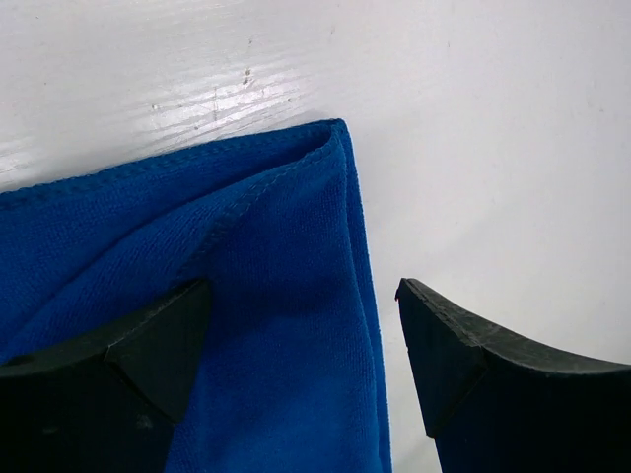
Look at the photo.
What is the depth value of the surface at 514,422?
6.3 cm
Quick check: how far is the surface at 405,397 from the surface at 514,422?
17.7 cm
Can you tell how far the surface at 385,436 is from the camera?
21.4 cm
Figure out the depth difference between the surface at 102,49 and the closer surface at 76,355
4.2 cm
